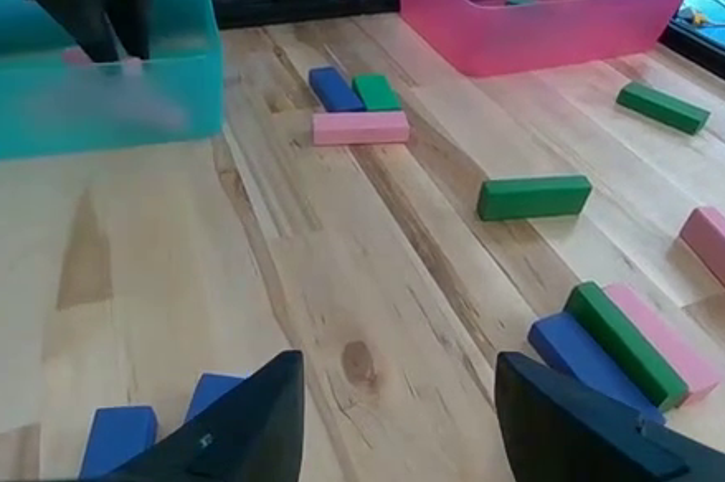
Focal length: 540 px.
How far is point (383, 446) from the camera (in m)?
0.251
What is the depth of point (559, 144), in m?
0.440
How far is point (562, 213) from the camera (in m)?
0.374
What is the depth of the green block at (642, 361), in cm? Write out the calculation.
Physical span: about 7.5 cm
Endpoints: (574, 289), (680, 402)
Apparent span = sqrt((680 - 574)^2 + (402 - 289)^2) = 155 px
Depth = focal length * physical span / apparent span = 540 * 7.5 / 155 = 26.1 cm
